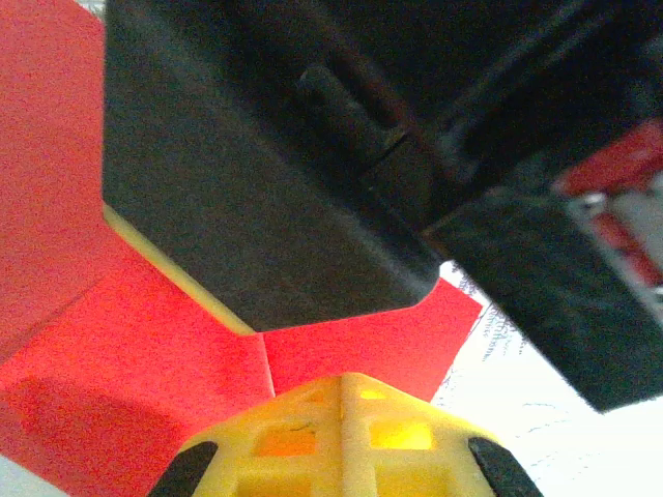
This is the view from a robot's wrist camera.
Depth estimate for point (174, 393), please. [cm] 10 centimeters.
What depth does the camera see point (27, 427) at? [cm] 9 centimeters.
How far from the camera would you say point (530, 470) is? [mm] 124 millimeters.
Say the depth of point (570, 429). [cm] 13 centimeters.
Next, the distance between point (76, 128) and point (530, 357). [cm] 15 centimeters.
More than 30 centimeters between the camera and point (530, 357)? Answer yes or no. No.
